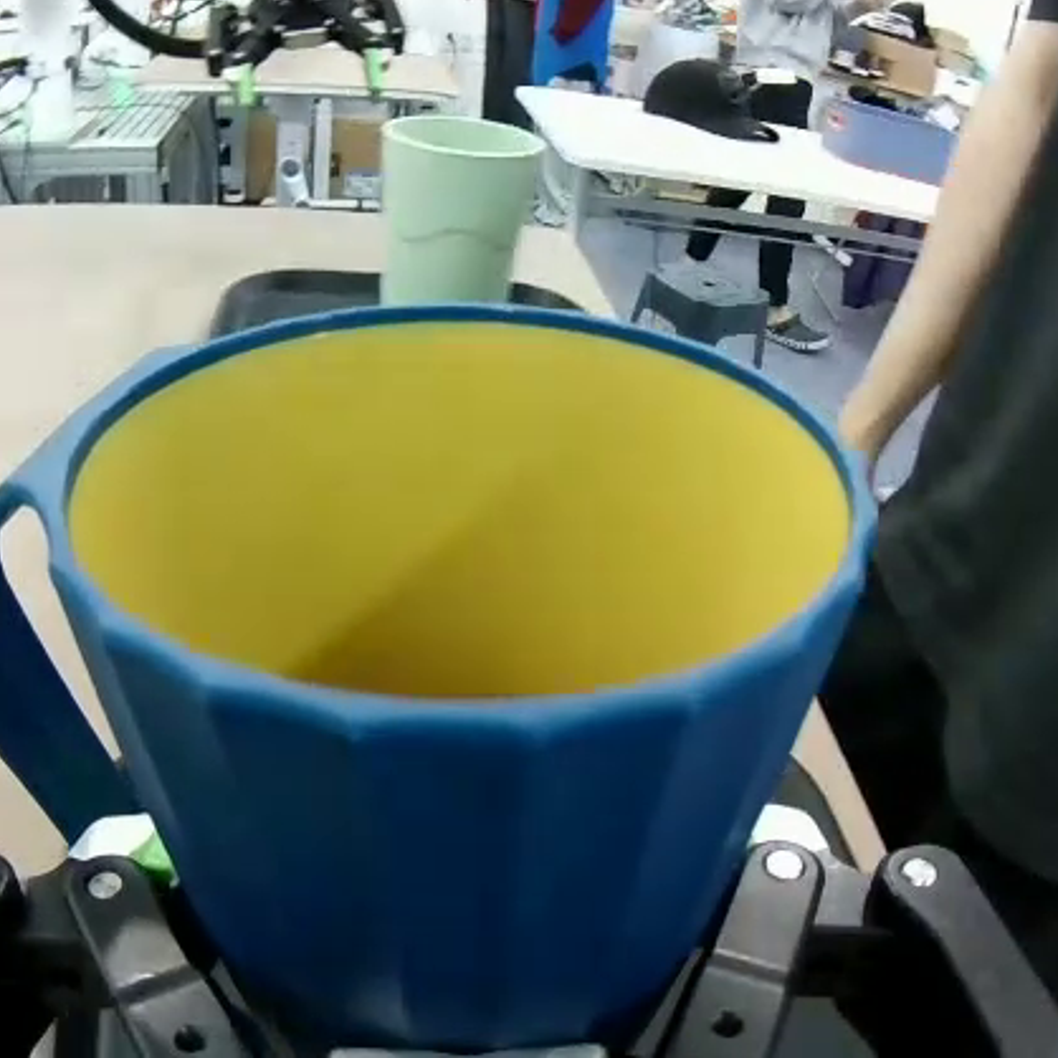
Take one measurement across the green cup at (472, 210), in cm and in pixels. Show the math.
Actual size ≈ 7.8 cm
Endpoints: (385, 210), (530, 210)
Size in the image = 530 - 385 = 145 px
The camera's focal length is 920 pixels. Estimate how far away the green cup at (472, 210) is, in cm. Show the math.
Depth = focal length · actual size / size in the image = 920 · 7.8 / 145 = 49.5 cm
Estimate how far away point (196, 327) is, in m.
0.612
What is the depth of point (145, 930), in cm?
8.2
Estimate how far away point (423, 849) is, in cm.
6.1
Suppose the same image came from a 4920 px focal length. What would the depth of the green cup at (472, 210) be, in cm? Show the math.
Depth = focal length · actual size / size in the image = 4920 · 7.8 / 145 = 264.7 cm
